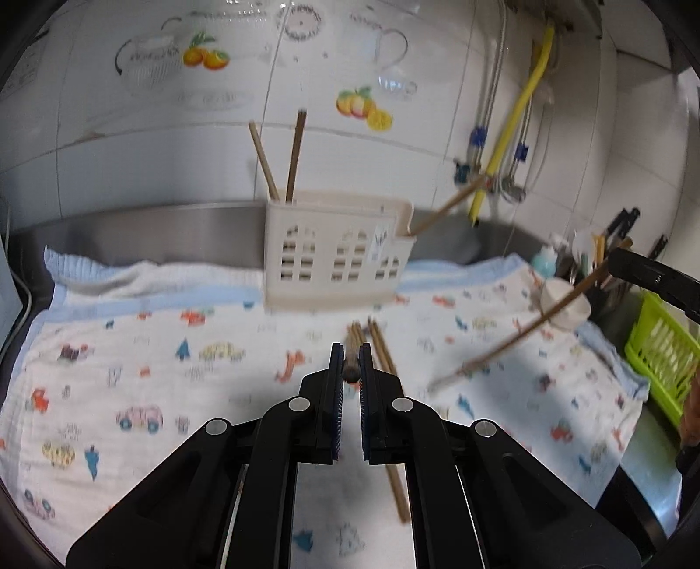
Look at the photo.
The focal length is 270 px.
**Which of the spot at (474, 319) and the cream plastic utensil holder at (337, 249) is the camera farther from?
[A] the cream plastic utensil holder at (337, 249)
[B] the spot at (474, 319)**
[B] the spot at (474, 319)

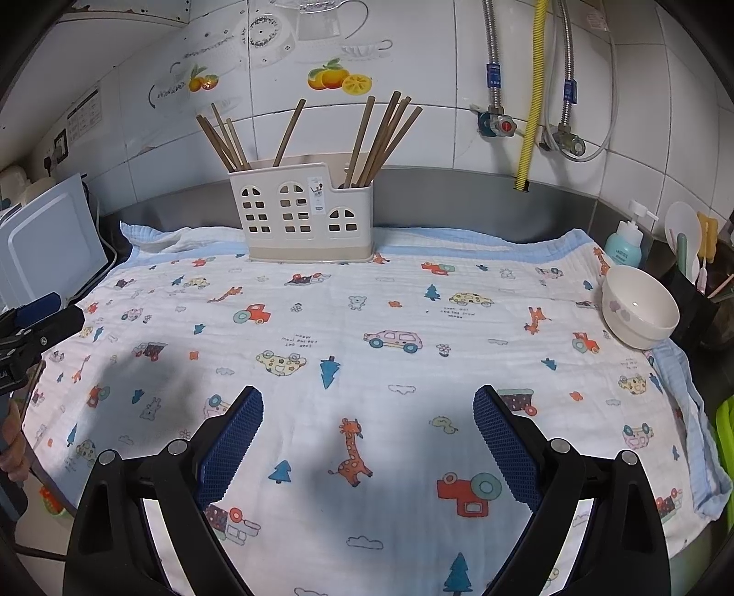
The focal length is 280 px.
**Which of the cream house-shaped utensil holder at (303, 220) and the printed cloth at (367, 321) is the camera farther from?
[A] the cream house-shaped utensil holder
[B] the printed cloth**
[A] the cream house-shaped utensil holder

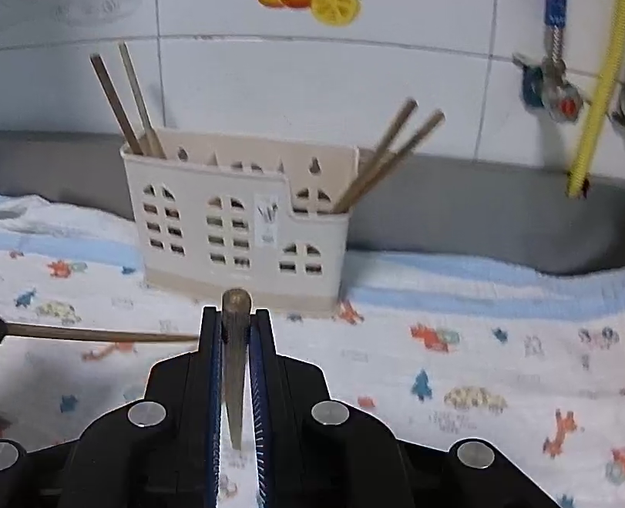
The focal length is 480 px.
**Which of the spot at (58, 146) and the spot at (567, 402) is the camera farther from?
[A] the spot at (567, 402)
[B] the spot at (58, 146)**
[B] the spot at (58, 146)

